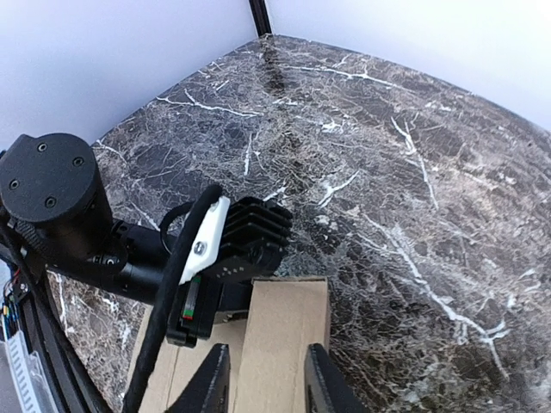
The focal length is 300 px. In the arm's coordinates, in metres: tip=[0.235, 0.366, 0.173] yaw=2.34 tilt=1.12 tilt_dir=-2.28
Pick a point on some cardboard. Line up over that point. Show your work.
Cardboard: at (287, 320)
Going straight down, the gripper lands at: (292, 375)
Gap right in the picture ≈ -0.003 m
Gap up in the picture ≈ 0.035 m
Picture right, in the arm's axes = (cos(yaw), sin(yaw)) = (cos(2.34), sin(2.34)) = (-0.696, 0.718)
Picture up, in the arm's axes = (-sin(yaw), cos(yaw)) = (-0.718, -0.696)
Move = gap right · picture right + gap up · picture up = -0.003 · (-0.696, 0.718) + 0.035 · (-0.718, -0.696) = (-0.023, -0.027) m
Target = tip + move = (0.235, 0.366) + (-0.023, -0.027) = (0.212, 0.339) m
Distance to move = √((-0.023)² + (-0.027)²) = 0.035 m
Lined up to begin with (within 0.02 m)? 0.035 ≥ 0.02, so no
